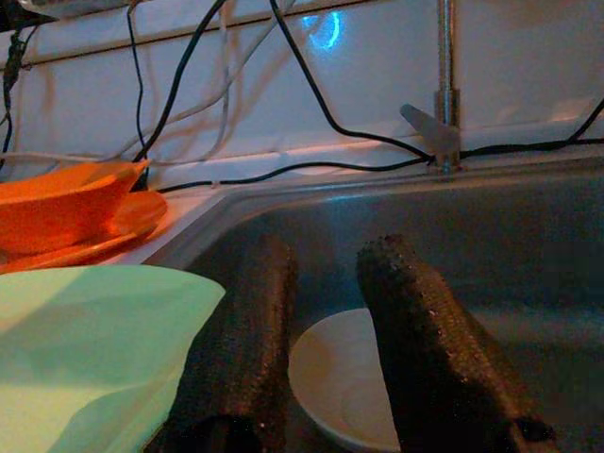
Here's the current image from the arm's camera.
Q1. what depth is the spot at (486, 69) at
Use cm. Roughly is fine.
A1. The camera is 43 cm from the spot at (486, 69).

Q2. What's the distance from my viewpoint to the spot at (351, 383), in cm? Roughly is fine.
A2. It's about 34 cm away.

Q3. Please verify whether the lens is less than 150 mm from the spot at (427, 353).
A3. Yes.

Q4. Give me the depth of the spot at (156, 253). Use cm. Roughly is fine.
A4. It's roughly 31 cm from the lens.

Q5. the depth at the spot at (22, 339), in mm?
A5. Estimated at 181 mm.

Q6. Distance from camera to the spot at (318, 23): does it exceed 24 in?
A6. No.

